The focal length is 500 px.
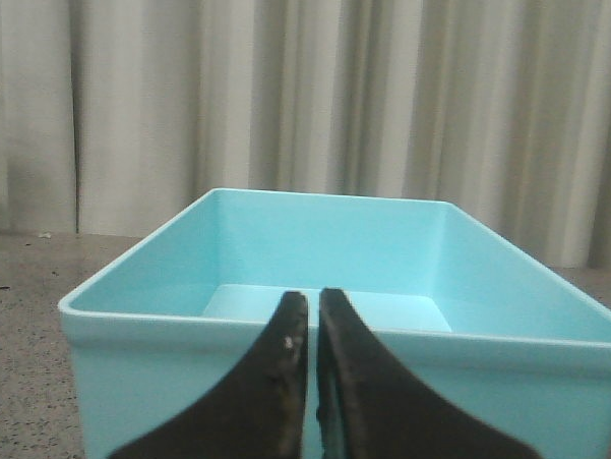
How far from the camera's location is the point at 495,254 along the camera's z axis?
13.96 inches

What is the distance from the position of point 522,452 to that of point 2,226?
78.1 cm

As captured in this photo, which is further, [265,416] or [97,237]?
[97,237]

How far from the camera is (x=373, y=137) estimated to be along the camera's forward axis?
0.695 meters

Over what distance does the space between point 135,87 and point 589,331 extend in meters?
0.589

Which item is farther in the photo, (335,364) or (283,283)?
(283,283)

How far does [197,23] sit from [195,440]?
0.688 metres

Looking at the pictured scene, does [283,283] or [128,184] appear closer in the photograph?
[283,283]

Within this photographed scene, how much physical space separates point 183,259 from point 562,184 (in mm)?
547

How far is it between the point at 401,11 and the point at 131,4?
1.122 feet

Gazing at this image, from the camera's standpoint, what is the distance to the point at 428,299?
50.8 cm

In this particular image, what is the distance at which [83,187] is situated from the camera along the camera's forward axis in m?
0.689

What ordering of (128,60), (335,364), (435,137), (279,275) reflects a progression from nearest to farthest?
1. (335,364)
2. (279,275)
3. (128,60)
4. (435,137)

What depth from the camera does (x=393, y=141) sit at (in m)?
0.675

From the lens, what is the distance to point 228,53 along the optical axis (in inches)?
25.96

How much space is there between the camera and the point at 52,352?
38.1 cm

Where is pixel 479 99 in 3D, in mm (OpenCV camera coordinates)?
(234, -175, 668)

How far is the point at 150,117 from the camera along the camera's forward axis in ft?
2.145

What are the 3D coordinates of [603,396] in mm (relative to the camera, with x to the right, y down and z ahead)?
(119, 66, 203)

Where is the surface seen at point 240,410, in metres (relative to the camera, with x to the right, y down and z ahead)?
(-0.008, 0.023, 0.064)

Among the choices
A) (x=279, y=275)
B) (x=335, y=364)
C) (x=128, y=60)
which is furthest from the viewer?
(x=128, y=60)

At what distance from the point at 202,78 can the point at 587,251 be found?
0.574 metres

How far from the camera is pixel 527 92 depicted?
0.665m
